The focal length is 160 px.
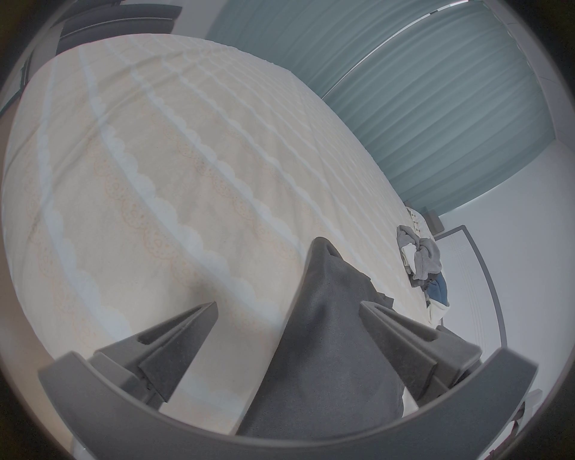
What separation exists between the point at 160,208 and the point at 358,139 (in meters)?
1.598

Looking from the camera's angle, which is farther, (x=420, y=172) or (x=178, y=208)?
(x=420, y=172)

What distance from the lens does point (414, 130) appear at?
0.955 metres

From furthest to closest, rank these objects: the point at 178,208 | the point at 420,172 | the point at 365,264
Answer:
1. the point at 420,172
2. the point at 365,264
3. the point at 178,208

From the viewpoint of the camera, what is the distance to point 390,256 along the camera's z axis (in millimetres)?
363

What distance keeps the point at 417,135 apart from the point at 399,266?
136.6cm

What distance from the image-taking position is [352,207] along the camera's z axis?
1.030 feet

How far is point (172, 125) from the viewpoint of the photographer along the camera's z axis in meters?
0.128

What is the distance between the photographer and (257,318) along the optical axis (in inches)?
4.41

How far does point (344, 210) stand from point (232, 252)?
9.06 inches

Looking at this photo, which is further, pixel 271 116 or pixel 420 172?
pixel 420 172

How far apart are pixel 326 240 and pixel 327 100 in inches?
59.77

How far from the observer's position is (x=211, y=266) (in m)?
0.109

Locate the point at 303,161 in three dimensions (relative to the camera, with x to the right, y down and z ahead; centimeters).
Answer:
(3.1, -12.1, 26.1)

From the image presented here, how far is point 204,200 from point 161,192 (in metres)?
0.037

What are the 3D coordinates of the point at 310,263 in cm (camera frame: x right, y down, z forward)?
(2.7, 3.7, 16.8)

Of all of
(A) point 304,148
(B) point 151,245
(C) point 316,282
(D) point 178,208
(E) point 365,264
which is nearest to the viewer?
(B) point 151,245

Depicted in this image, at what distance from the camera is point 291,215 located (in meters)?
0.187

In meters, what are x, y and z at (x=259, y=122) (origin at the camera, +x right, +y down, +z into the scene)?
(-0.046, -0.185, 0.232)

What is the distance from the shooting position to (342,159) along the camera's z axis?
420 mm

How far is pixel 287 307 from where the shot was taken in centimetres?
13.3

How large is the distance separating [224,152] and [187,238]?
11.2 centimetres

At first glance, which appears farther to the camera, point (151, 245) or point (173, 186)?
point (173, 186)
